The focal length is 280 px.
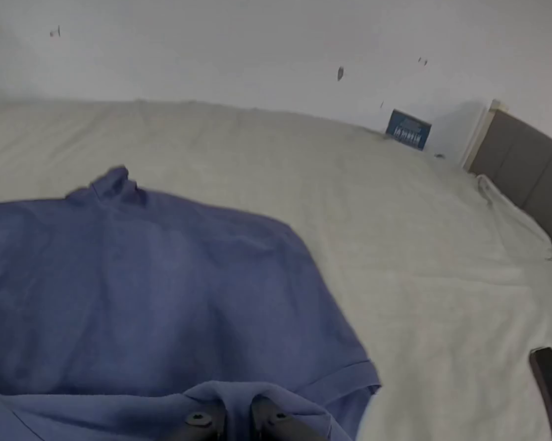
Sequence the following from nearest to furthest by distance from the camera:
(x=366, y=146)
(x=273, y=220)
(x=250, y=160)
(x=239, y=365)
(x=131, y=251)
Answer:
1. (x=239, y=365)
2. (x=131, y=251)
3. (x=273, y=220)
4. (x=250, y=160)
5. (x=366, y=146)

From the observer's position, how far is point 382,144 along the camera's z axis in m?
0.790

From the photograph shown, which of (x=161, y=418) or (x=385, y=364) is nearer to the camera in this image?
(x=161, y=418)

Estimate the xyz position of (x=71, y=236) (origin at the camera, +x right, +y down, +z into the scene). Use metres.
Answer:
(-0.167, 0.005, 0.192)

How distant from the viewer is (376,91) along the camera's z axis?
0.899 metres

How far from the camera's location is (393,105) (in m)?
0.926

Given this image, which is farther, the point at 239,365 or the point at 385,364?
the point at 385,364

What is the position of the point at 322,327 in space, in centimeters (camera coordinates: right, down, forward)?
(3.5, 7.5, 19.0)

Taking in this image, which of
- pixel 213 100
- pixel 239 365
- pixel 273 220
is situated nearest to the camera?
pixel 239 365

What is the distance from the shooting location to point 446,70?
33.27 inches

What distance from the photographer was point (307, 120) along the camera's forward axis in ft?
2.663

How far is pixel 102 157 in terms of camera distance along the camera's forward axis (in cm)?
36.6

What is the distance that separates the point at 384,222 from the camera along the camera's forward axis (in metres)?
0.375

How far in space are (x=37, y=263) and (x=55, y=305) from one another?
5.0cm

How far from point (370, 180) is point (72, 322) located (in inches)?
19.01

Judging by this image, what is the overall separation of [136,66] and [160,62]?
8.4cm

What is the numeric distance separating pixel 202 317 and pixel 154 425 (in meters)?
0.077

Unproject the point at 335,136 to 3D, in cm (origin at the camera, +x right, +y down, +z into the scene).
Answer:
(15.4, -22.1, 71.2)

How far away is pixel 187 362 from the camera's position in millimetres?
144

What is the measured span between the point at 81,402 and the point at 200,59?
3.102ft

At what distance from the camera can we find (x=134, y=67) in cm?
78.3

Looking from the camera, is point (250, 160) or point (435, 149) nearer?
point (250, 160)

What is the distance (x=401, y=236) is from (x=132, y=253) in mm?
319
